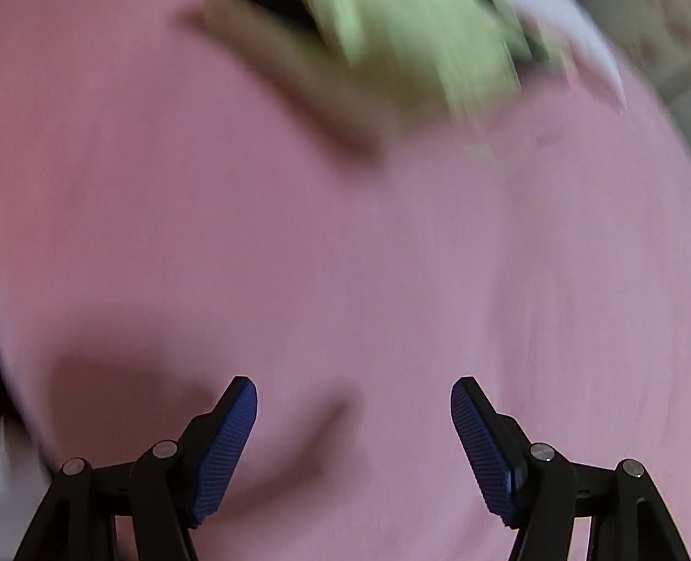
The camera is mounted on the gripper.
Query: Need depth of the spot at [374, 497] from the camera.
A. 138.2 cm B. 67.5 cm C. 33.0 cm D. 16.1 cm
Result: D
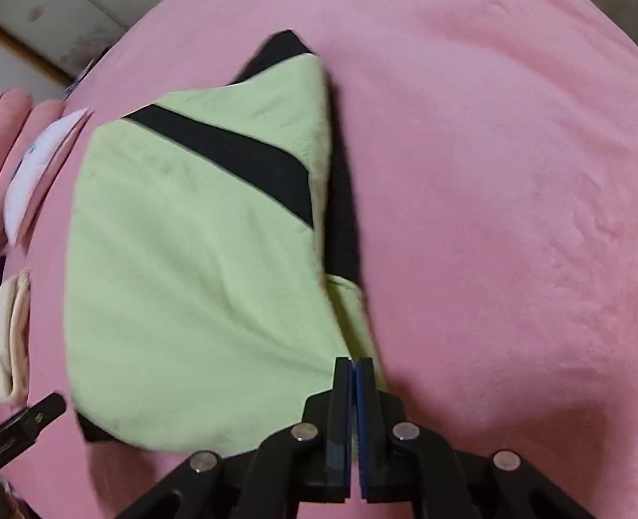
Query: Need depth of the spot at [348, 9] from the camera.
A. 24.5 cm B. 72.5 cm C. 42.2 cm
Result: A
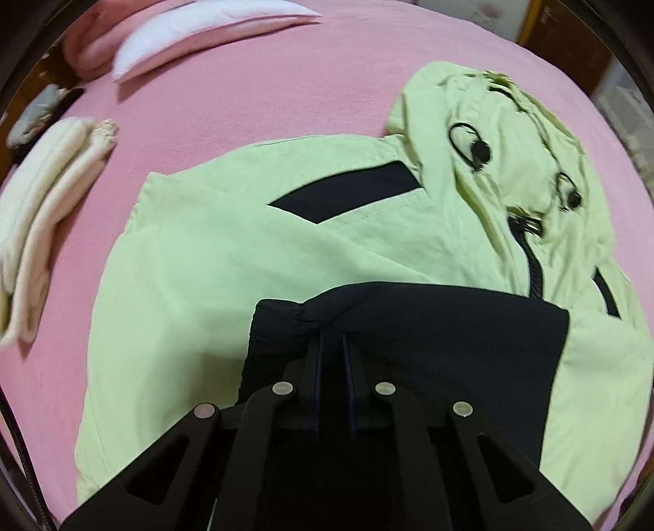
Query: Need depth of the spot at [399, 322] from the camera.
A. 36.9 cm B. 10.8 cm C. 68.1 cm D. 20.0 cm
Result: B
